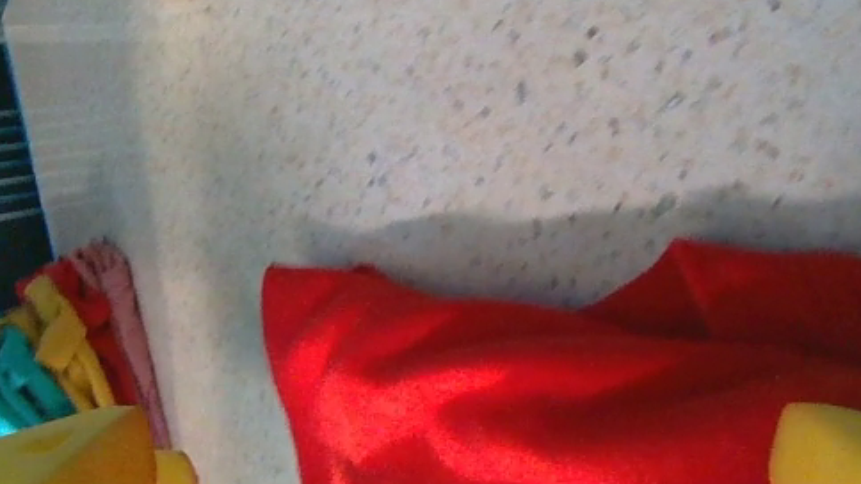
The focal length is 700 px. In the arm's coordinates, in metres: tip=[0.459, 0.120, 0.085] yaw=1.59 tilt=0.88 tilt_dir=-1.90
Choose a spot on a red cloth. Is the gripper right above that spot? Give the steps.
Red cloth: pixel (506, 452)
Going straight down, the gripper lands at: (686, 330)
Offset right in the picture ≈ -0.033 m
Offset up in the picture ≈ -0.034 m
Picture right, in the arm's axes = (cos(yaw), sin(yaw)) = (cos(1.59), sin(1.59)) = (-0.019, 1.000)
Picture up, in the arm's axes = (-sin(yaw), cos(yaw)) = (-1.000, -0.019)
Move = offset right × picture right + offset up × picture up = -0.033 × (-0.019, 1.000) + (-0.034) × (-1.000, -0.019) = (0.035, -0.032) m
Target = tip + move = (0.459, 0.120) + (0.035, -0.032) = (0.494, 0.088) m
Length of the move = √(0.035² + (-0.032)²) = 0.047 m
Lined up (within 0.02 m)? 0.047 ≥ 0.02, so no
